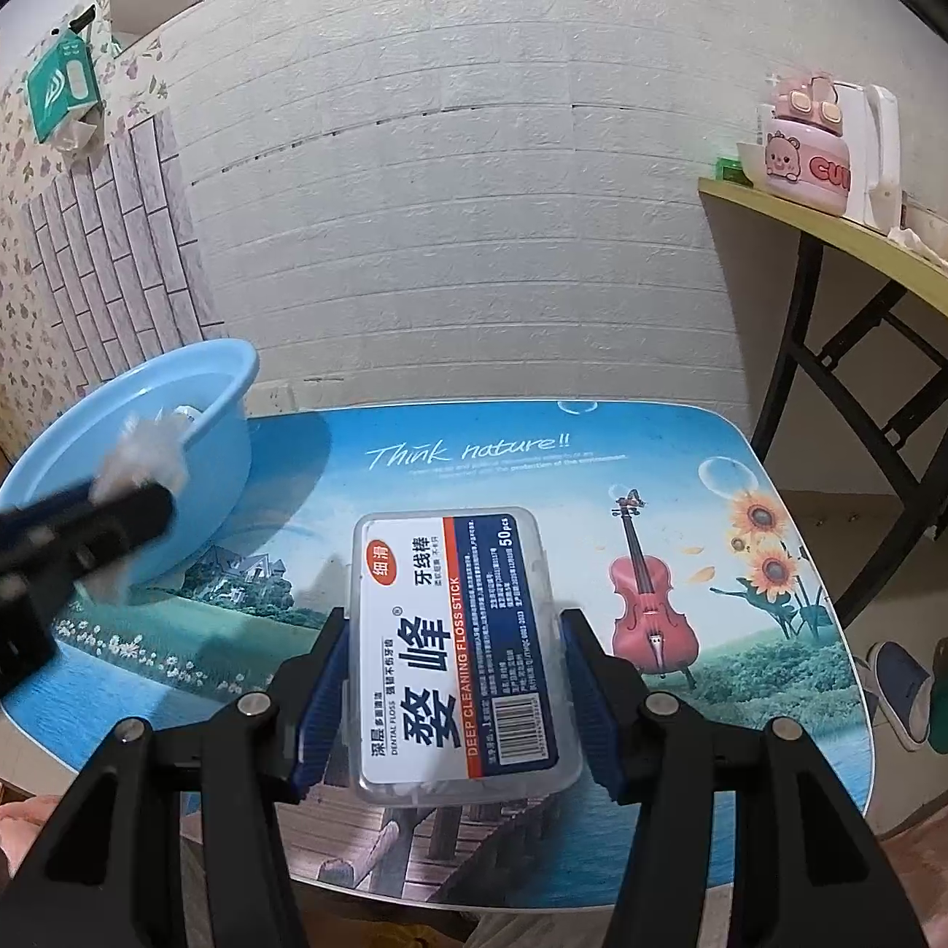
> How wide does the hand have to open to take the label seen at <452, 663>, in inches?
1.7 in
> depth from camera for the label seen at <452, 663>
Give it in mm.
99 mm
